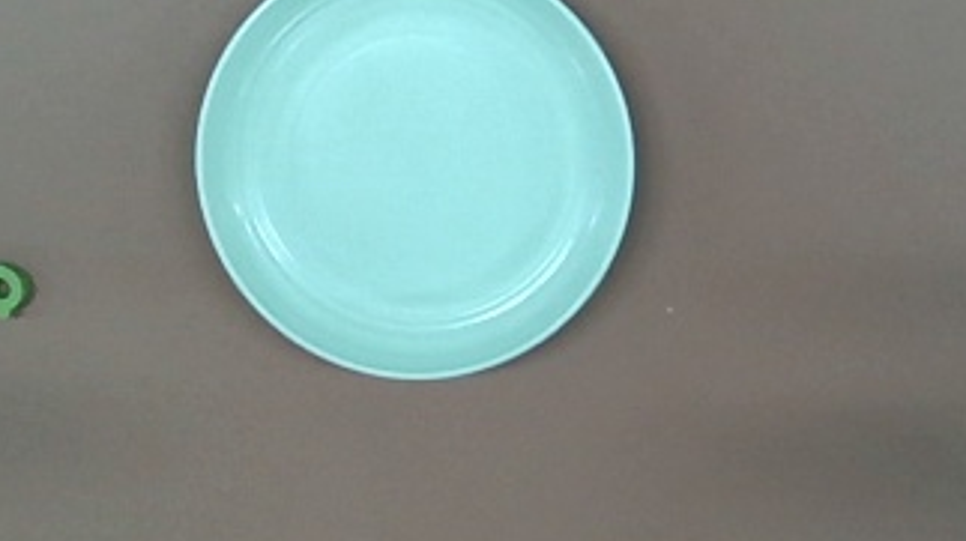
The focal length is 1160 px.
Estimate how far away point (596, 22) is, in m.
0.531
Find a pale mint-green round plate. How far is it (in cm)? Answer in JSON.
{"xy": [414, 130], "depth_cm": 53.9}
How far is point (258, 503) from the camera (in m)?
0.588
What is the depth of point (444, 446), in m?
0.577
